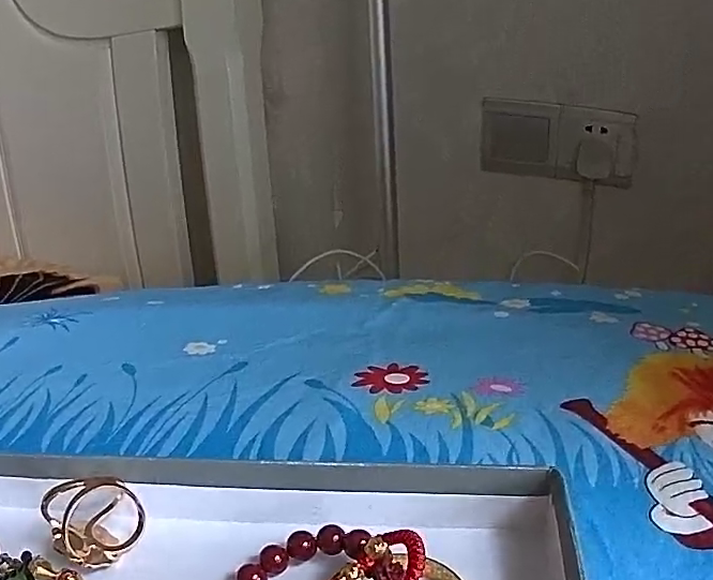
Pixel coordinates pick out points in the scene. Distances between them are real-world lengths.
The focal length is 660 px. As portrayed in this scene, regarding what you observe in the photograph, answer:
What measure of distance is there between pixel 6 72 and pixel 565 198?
31.26 inches

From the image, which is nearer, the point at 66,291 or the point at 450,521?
the point at 450,521

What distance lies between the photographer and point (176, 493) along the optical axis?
0.258 meters

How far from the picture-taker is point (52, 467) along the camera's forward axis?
0.862 feet

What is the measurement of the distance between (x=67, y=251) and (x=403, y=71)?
1.809 feet

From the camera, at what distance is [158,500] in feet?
0.847

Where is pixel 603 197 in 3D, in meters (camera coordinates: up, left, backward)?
(0.116, -0.281, -0.729)

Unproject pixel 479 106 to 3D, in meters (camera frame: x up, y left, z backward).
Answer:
(0.216, -0.137, -0.739)

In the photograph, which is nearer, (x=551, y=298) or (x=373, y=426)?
(x=373, y=426)

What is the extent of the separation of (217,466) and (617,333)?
0.899ft

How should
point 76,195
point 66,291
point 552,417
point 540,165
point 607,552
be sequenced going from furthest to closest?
point 76,195 → point 66,291 → point 540,165 → point 552,417 → point 607,552

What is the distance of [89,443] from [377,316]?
20.0 centimetres

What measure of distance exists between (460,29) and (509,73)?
74mm

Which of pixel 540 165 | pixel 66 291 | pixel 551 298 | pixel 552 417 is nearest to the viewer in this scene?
pixel 552 417

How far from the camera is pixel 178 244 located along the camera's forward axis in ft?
2.873

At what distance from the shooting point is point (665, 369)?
0.362 metres

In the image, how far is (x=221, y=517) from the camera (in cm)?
25.7

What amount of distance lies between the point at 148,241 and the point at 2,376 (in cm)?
50.9

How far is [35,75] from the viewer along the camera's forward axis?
0.839 meters

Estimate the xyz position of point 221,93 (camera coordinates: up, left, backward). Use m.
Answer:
(0.237, 0.158, -0.754)

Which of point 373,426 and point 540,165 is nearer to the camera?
point 373,426

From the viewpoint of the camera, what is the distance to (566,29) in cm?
67.5

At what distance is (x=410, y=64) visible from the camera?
744mm
